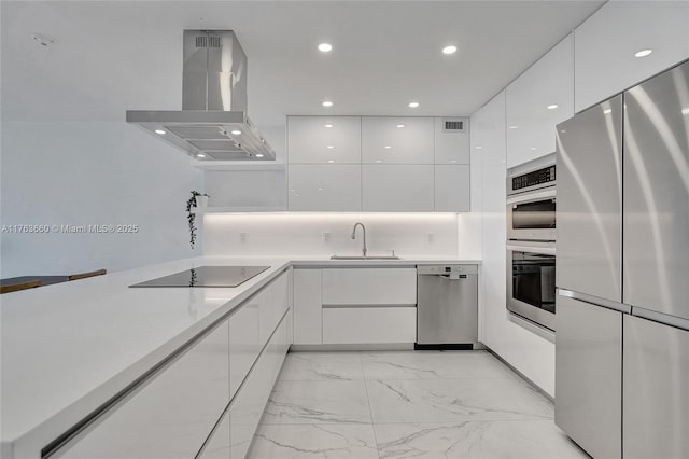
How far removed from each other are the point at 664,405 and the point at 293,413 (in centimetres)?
189

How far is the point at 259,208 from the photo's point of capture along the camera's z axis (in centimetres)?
377

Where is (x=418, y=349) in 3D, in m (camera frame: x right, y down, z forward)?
(0.74, 1.21, 3.52)

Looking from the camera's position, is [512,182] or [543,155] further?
[512,182]

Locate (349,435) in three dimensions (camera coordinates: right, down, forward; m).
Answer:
(0.03, 1.19, 2.03)

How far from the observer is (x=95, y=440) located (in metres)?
0.61

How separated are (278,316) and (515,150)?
2.24 meters

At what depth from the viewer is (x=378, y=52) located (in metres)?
2.40

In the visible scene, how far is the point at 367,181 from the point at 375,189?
11 cm

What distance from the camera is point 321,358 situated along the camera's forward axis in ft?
10.9

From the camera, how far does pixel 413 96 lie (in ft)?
10.5

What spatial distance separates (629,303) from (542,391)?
134 cm

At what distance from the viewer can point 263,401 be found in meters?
2.00

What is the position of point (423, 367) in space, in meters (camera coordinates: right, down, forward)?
(0.69, 1.21, 3.05)

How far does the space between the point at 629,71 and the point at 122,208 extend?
190 inches

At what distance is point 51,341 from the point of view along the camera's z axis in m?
0.83

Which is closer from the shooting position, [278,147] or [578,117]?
[578,117]

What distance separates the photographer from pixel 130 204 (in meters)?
4.24

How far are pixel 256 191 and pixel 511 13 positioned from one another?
2.97 m

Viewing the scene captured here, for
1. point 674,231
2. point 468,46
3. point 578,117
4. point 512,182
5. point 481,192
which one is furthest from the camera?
point 481,192

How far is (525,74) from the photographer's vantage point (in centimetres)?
265

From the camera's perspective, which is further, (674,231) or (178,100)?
(178,100)

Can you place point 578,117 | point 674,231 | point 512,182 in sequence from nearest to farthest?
point 674,231 < point 578,117 < point 512,182
